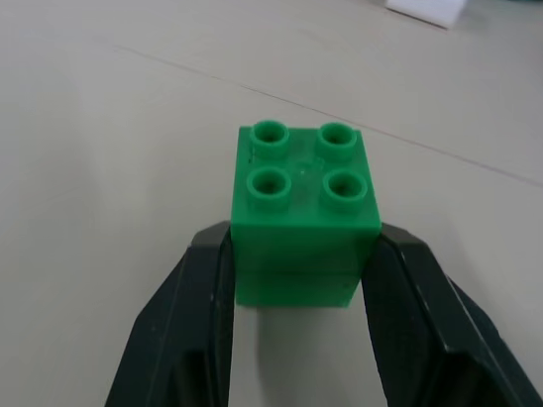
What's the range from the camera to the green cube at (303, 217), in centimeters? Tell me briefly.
Along the camera's viewing axis, the green cube at (303, 217) is 8.1 centimeters out.
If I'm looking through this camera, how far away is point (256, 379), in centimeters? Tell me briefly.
Seen from the camera, point (256, 379) lies at a depth of 8.9 centimeters.
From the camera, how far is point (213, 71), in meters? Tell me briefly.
Seen from the camera, point (213, 71) lies at a depth of 0.185 meters.
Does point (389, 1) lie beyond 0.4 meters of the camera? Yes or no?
No.
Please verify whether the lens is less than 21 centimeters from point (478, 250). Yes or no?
Yes.
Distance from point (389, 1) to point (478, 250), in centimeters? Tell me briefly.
The distance from point (478, 250) to point (389, 1) is 20.5 centimeters.
